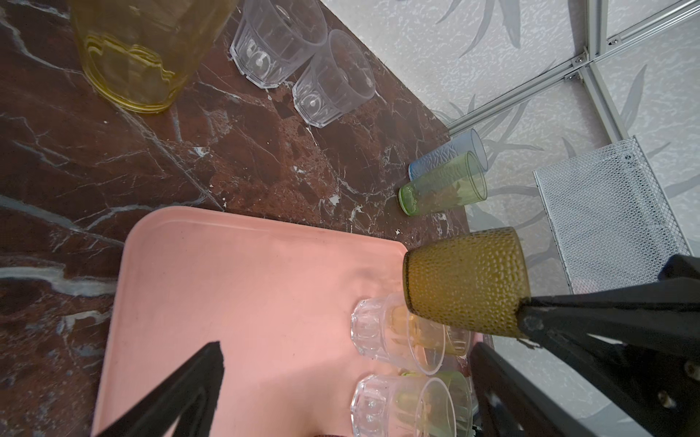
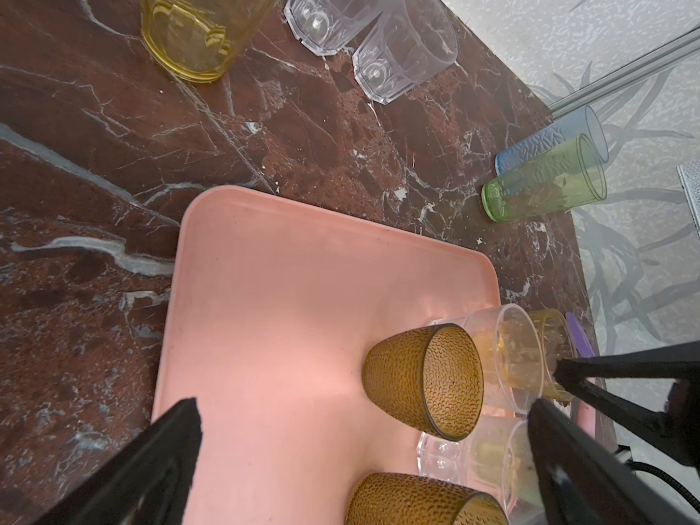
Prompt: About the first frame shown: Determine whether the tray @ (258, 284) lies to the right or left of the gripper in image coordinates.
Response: Left

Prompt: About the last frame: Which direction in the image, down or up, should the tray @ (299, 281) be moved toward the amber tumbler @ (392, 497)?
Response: Down

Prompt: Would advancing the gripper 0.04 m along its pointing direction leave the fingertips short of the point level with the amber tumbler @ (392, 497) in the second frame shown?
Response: Yes

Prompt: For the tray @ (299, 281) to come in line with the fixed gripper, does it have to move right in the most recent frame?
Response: Yes

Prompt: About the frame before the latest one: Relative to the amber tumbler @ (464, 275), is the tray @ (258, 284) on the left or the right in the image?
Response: Left

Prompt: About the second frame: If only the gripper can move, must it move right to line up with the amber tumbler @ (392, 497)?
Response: Yes

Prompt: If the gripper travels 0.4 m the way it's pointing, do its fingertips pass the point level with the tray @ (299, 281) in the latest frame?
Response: Yes

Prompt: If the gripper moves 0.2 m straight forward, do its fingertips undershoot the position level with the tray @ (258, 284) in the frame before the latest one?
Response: No

